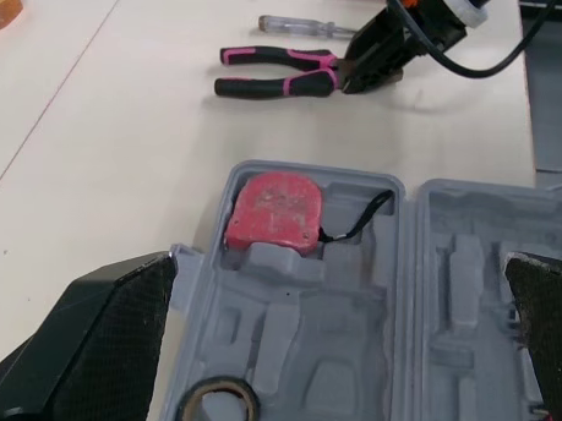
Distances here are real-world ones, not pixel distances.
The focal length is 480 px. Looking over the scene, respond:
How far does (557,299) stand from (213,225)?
9.92 inches

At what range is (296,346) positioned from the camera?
0.273 meters

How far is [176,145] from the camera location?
1.254ft

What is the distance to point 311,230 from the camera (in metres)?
0.304

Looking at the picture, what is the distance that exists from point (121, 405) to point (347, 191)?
274mm

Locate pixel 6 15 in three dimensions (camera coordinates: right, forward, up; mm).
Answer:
(-270, 483, 192)

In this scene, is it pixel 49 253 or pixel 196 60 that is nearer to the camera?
pixel 49 253

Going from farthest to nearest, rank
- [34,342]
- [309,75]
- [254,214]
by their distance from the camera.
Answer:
[309,75]
[254,214]
[34,342]

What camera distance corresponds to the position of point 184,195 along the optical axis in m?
0.352

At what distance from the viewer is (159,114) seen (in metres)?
0.405

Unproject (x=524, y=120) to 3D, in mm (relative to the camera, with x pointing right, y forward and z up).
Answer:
(195, 375, 72)

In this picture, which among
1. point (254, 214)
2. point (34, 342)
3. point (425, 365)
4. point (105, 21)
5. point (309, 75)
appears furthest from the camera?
point (105, 21)

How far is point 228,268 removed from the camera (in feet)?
1.000

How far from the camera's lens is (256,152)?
37.2 centimetres

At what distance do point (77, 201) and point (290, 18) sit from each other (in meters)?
0.254

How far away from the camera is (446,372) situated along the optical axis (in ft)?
0.843

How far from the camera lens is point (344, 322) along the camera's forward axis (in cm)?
28.0

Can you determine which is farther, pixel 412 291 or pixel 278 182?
pixel 278 182

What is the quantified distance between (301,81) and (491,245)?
0.199m

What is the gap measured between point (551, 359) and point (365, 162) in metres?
0.285

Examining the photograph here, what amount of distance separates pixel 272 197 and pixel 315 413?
137mm

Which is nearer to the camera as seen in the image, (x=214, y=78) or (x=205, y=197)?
(x=205, y=197)

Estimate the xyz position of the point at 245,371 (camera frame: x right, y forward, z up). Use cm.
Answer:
(-2.0, 26.5, -9.0)
